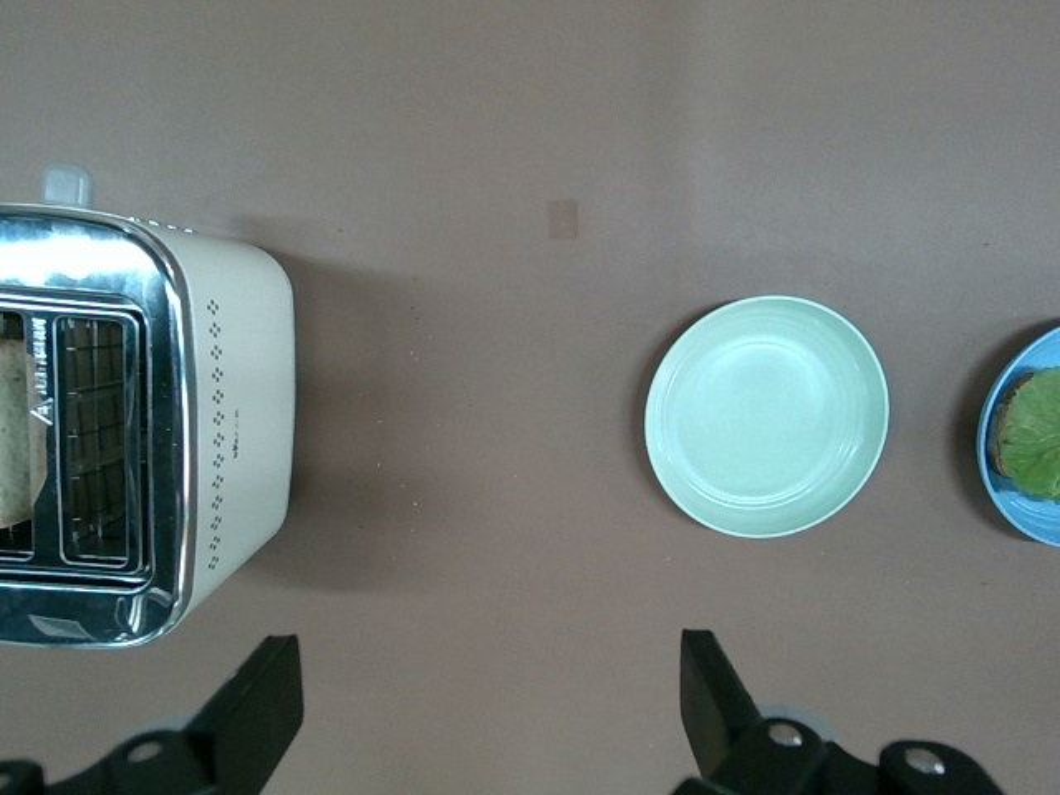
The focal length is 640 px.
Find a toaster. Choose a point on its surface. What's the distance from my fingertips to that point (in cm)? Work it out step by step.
Where the fingertips would meet: pixel (494, 647), depth ≈ 16.4 cm
Toaster: pixel (149, 330), depth ≈ 33.8 cm
Forward = object depth - fingertip depth = 33.8 - 16.4 = 17.4 cm
Right of the fingertips ≈ -19.4 cm
Down from the fingertips ≈ -10.2 cm
Total distance = √(forward² + right² + down²) = √(17.4² + (-19.4)² + (-10.2)²) = 28.0 cm
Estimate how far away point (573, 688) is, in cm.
57.7
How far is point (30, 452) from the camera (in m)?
0.347
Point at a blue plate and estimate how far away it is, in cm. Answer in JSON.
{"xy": [1035, 517], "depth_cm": 54.1}
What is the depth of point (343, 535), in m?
0.551
